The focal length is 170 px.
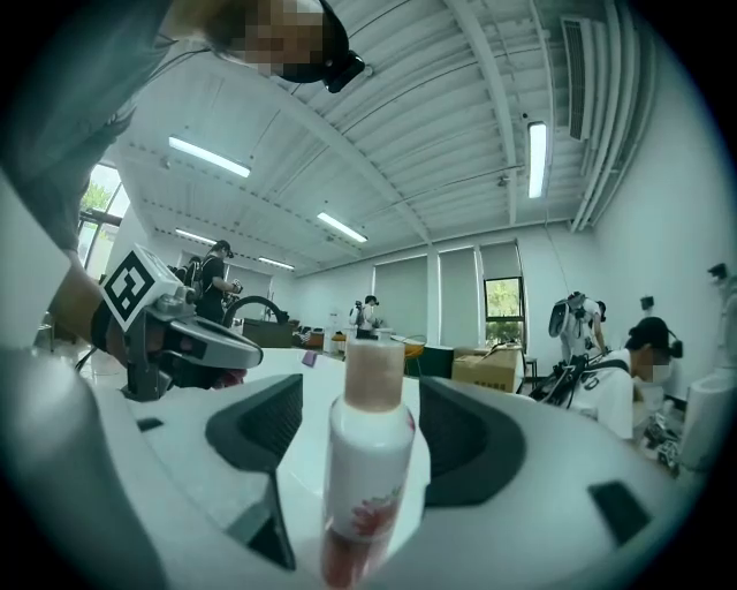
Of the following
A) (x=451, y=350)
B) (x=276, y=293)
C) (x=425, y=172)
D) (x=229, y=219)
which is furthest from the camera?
(x=276, y=293)

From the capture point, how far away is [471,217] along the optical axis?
2.71 meters

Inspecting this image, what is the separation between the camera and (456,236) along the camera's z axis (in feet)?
10.04

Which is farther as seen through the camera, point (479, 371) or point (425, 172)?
point (425, 172)

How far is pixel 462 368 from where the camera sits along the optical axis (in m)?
1.78

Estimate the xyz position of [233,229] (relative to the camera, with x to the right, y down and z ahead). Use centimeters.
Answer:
(-319.0, -156.0, 344.9)

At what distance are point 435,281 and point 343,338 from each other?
2439 mm

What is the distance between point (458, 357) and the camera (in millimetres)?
2066

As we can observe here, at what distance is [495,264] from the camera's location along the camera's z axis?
281.9 centimetres

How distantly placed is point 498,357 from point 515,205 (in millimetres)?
2232

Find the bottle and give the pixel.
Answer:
[369, 461]

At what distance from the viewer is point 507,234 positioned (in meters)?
2.66

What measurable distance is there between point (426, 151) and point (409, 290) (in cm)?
266.8

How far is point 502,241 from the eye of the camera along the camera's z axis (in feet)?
8.91

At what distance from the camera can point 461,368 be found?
1.79 m

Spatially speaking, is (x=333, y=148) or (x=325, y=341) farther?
(x=325, y=341)

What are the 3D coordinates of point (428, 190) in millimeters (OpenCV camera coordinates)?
(859, -1411, 2076)

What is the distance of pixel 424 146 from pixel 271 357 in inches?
98.80
